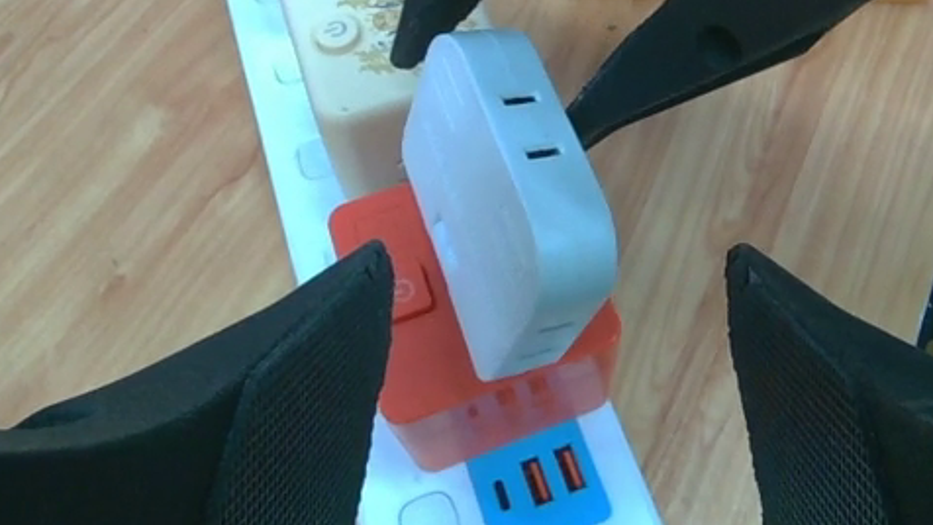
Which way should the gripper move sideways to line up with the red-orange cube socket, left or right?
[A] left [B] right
A
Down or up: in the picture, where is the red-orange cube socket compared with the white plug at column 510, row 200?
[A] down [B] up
A
